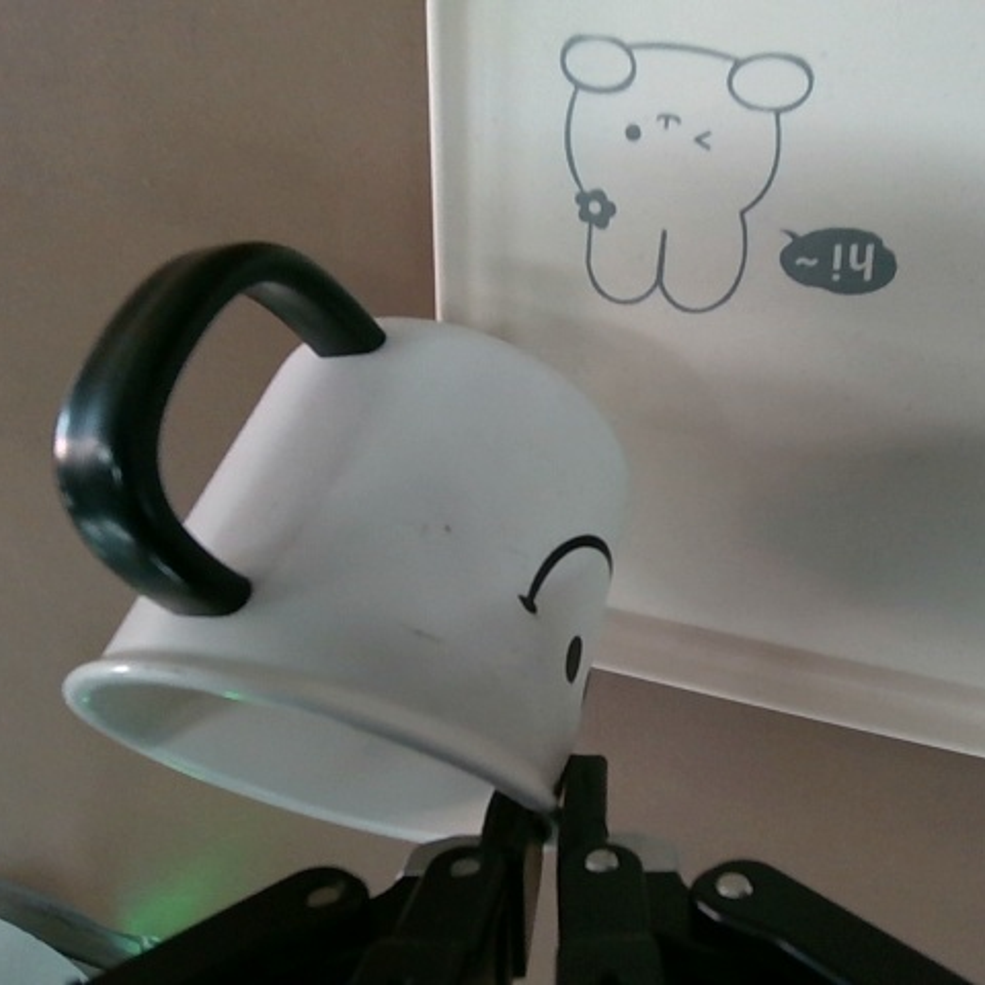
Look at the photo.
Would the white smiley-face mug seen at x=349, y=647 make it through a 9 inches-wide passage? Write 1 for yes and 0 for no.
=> 1
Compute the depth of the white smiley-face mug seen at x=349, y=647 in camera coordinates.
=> 0.125 metres
